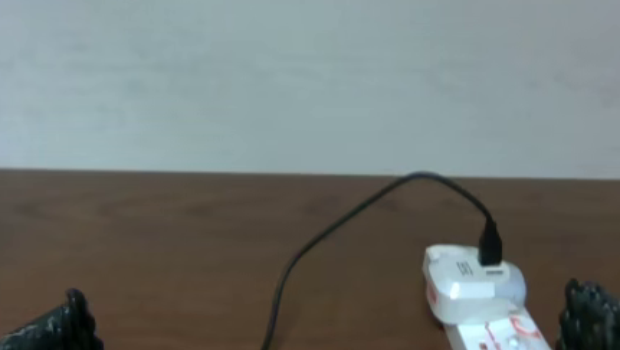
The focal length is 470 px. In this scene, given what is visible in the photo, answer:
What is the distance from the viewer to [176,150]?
2.058 feet

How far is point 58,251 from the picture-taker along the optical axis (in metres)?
0.48

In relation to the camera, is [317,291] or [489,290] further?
[317,291]

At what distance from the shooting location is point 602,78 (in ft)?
1.91

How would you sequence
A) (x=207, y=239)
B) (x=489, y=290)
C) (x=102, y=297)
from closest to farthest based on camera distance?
(x=489, y=290), (x=102, y=297), (x=207, y=239)

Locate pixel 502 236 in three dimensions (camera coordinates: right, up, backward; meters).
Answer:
(0.206, -0.066, -0.494)

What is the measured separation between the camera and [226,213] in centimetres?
54.3

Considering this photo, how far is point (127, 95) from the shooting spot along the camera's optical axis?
1.954 ft

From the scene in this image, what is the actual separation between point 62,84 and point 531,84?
594mm

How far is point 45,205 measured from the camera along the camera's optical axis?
565 mm

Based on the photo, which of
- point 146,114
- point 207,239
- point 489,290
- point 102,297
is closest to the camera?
point 489,290

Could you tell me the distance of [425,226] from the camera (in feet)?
1.68

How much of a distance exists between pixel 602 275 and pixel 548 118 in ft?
0.80

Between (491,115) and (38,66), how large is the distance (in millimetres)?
579

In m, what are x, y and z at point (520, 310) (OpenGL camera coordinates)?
(0.157, -0.101, -0.344)

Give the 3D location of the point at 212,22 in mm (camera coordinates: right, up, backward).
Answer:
(-117, 183, -558)

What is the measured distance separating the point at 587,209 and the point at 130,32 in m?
0.59

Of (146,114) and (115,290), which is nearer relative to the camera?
(115,290)

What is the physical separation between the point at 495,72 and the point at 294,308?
0.39 metres

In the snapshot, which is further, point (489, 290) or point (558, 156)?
point (558, 156)

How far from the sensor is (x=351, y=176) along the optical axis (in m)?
0.63

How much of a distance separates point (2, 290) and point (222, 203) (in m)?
0.23

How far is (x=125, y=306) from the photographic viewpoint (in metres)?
0.40
